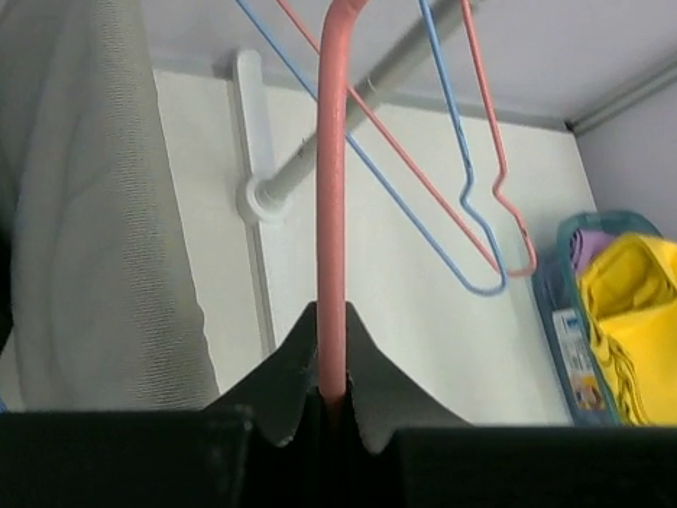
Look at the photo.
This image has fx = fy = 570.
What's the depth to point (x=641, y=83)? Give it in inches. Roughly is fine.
35 in.
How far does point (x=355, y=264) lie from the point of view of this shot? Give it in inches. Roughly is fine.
26 in.
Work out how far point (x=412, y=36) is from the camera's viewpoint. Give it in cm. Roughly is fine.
36 cm.
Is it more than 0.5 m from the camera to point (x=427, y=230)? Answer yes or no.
Yes.
